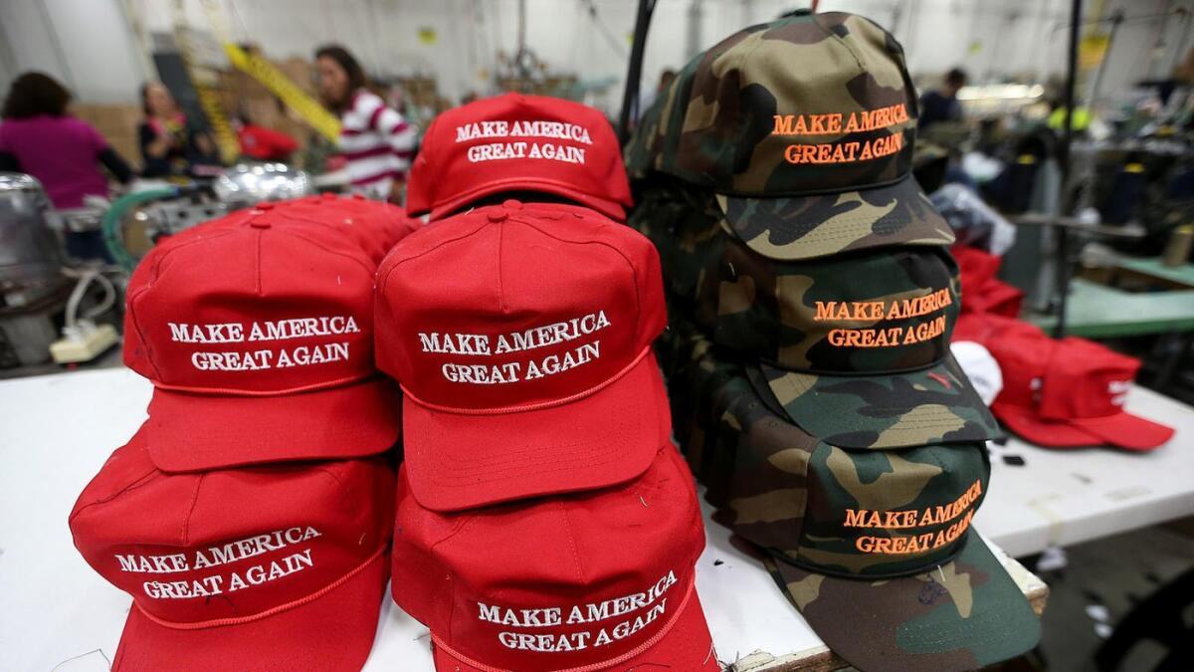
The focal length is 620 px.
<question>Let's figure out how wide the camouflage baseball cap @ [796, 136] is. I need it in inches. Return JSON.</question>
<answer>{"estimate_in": 6.4}</answer>
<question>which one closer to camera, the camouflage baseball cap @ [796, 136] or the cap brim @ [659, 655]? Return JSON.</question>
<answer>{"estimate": "cap brim"}</answer>
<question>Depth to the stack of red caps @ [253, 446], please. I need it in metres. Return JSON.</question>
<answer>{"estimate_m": 0.344}</answer>
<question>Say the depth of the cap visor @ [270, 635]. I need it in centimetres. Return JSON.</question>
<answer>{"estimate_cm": 33.7}</answer>
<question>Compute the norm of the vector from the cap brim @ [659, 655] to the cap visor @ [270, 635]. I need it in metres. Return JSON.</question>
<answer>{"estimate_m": 0.212}</answer>
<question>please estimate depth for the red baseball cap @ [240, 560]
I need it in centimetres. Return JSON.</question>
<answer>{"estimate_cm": 32.8}</answer>
